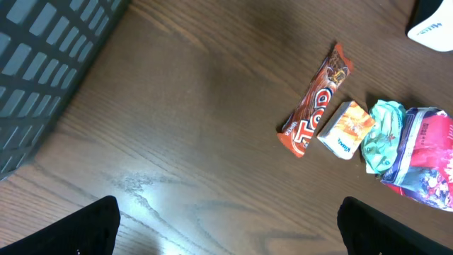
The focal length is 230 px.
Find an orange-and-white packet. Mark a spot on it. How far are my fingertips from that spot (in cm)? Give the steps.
Where the fingertips would meet: pixel (226, 209), depth ≈ 9.5 cm
Orange-and-white packet: pixel (294, 137), depth ≈ 33.1 cm
Ahead = object depth − fingertip depth = 33.1 − 9.5 = 23.6 cm
Right of the fingertips ≈ 9.7 cm
Down from the fingertips ≈ -2.1 cm
Total distance = √(ahead² + right² + down²) = √(23.6² + 9.7² + (-2.1)²) = 25.6 cm
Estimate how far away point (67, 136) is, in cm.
30.8
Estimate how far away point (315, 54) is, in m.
0.361
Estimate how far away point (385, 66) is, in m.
0.379
